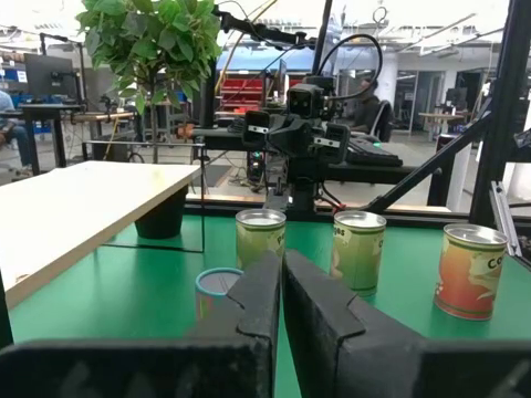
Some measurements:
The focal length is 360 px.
1. Judging by the photo, is the red-labelled can at <474, 243> more to the left or more to the right than the yellow patterned can at <358, 233>?
right
2. To put the blue-rimmed can at <216, 280> where the red-labelled can at <474, 243> is, should it go right or left in the photo?
right
